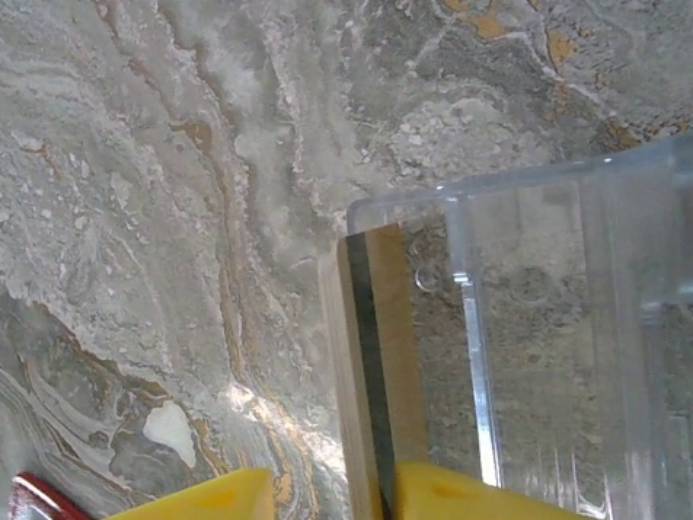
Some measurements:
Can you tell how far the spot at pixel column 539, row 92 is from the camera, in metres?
0.119
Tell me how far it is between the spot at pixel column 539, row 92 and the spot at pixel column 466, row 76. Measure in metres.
0.016
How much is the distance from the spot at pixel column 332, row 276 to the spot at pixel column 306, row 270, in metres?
0.008
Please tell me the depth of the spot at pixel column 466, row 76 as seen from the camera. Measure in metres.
0.125
